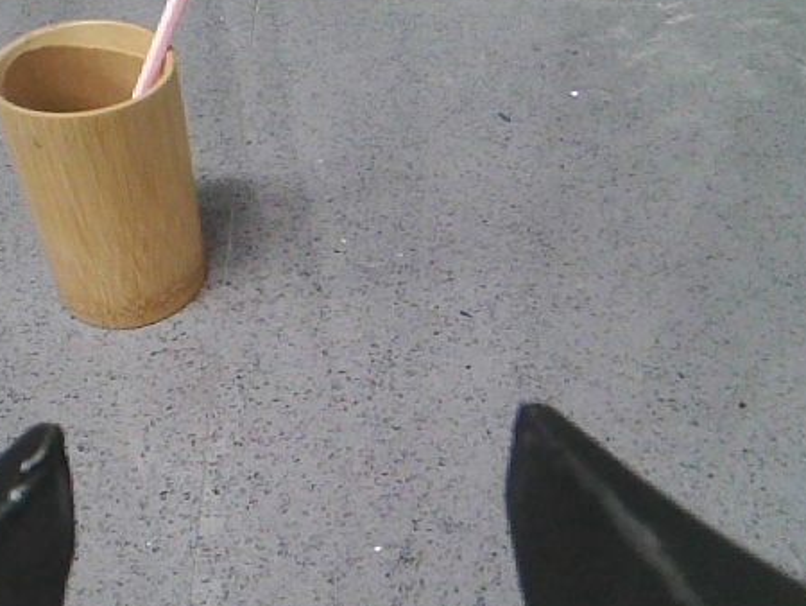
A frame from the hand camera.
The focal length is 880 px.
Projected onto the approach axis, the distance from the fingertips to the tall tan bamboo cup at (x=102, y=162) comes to 25.6 centimeters.
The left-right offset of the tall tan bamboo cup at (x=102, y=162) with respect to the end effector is 7.9 centimeters to the left.
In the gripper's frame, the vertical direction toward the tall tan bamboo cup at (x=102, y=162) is down.
